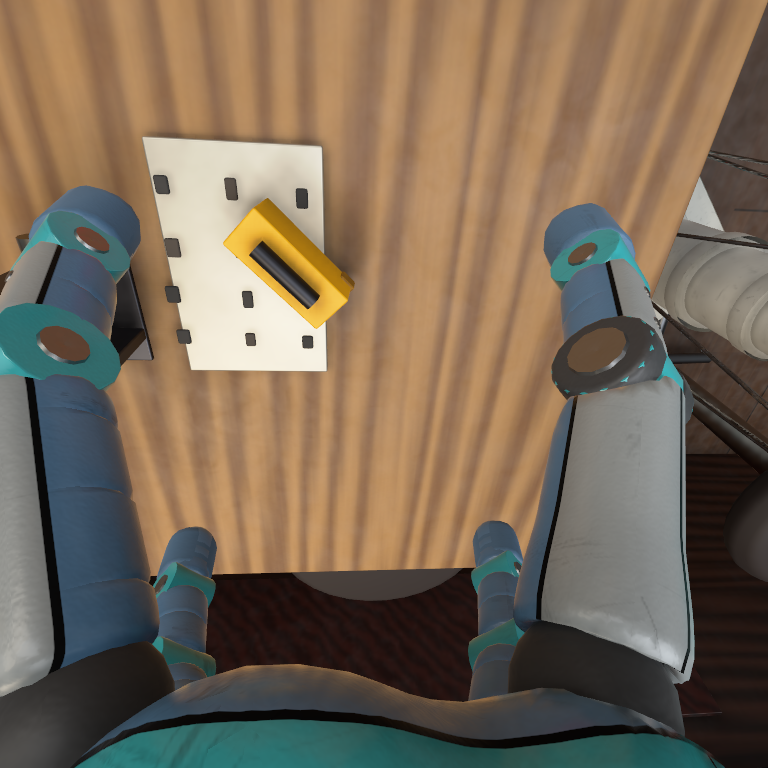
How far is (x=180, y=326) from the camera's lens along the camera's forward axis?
0.43 meters

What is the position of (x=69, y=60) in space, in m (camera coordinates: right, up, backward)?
(-0.227, 0.234, -0.315)

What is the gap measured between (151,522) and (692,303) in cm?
91.5

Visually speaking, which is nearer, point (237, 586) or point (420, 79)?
point (420, 79)

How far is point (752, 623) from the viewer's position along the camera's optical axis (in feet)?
3.69

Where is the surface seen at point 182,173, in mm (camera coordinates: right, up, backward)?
(-163, 170, -353)

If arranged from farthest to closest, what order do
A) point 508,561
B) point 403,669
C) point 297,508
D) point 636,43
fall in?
1. point 403,669
2. point 297,508
3. point 636,43
4. point 508,561

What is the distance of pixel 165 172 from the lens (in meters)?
0.35

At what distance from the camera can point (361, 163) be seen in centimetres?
36.3

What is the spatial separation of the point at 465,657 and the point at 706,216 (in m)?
1.22

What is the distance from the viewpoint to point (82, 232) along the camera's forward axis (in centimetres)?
7.4

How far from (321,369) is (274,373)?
2.01 inches

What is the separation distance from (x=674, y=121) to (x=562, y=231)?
1.261 ft

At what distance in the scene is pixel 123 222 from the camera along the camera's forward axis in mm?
86

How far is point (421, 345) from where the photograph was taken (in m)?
0.46

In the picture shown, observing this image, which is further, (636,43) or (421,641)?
(421,641)

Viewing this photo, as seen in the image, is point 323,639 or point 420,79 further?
point 323,639

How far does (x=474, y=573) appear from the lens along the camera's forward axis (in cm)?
13.9

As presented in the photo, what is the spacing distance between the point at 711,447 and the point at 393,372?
1.78 meters

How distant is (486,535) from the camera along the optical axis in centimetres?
14.9

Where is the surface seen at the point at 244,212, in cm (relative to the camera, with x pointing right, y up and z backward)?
(-11.9, 14.6, -37.1)

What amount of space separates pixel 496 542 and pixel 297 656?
104.6 centimetres

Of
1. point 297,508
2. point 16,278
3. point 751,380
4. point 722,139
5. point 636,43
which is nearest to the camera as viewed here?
point 16,278
